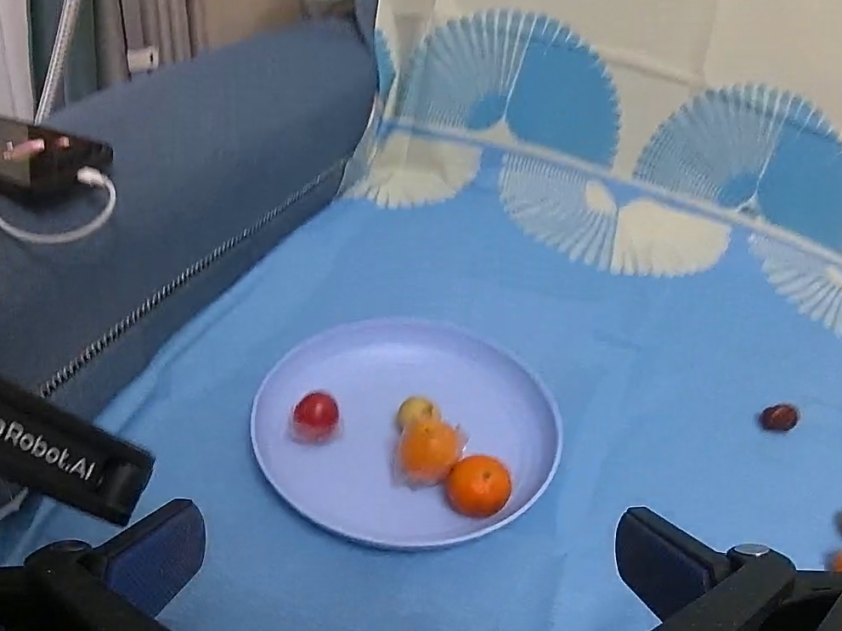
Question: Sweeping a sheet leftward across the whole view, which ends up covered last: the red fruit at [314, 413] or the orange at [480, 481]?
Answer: the red fruit

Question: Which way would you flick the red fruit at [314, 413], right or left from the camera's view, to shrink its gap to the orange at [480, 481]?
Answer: right

